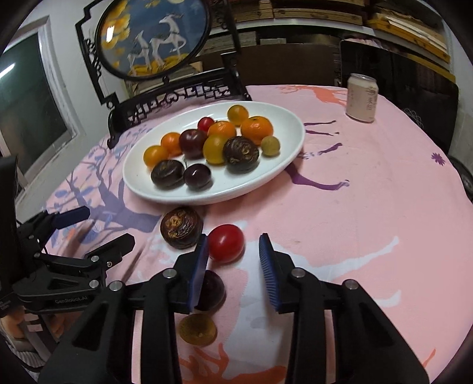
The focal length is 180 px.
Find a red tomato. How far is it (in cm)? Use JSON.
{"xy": [226, 242], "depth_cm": 13.3}
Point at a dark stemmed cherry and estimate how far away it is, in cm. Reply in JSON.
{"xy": [211, 290], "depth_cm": 10.9}
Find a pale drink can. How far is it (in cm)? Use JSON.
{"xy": [362, 97], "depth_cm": 23.8}
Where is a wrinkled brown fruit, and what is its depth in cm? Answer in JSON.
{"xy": [181, 227], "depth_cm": 15.3}
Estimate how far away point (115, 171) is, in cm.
29.2
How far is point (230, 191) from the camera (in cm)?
15.0
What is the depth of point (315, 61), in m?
0.762
